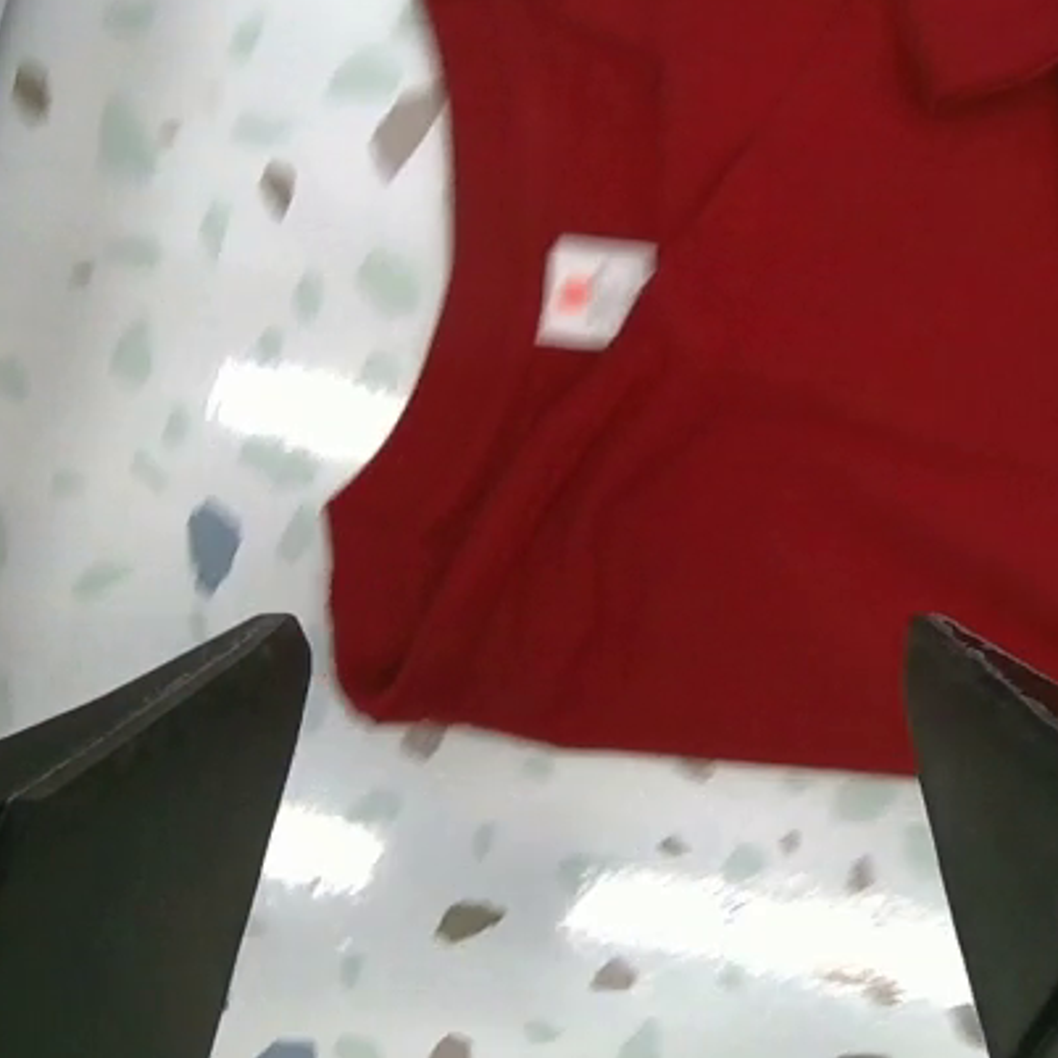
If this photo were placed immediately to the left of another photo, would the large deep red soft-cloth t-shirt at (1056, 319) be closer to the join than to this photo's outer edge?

yes

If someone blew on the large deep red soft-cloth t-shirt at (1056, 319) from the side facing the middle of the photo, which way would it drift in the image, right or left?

right

